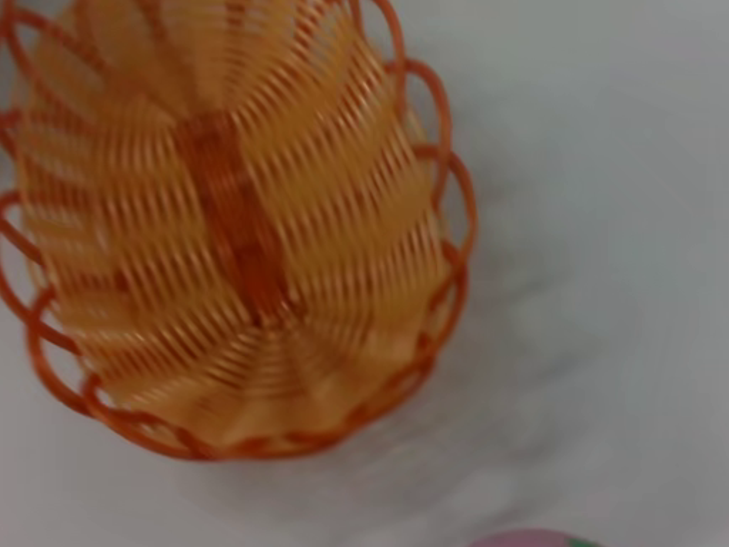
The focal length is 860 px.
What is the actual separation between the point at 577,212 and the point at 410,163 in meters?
0.060

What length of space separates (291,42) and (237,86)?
0.022 metres

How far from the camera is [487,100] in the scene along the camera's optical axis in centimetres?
28.4

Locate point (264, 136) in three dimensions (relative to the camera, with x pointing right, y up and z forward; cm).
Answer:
(-3.1, 4.3, 26.8)

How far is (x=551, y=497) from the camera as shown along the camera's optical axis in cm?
22.9

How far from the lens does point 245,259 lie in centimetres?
25.3

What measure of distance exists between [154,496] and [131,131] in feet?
0.362

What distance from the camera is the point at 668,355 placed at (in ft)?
0.803

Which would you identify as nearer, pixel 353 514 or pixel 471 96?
pixel 353 514

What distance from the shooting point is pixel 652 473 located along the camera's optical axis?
0.758 ft

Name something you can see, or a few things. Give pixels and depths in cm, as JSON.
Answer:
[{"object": "woven floor", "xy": [228, 218], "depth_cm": 25.9}]

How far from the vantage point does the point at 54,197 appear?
0.239m

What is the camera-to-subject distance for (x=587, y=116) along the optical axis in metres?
0.280

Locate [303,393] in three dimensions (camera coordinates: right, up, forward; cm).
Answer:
(-1.6, -3.2, 22.8)

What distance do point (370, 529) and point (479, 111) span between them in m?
0.137

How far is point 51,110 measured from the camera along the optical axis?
252 millimetres

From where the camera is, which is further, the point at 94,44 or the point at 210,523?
the point at 94,44

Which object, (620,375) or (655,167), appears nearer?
(620,375)
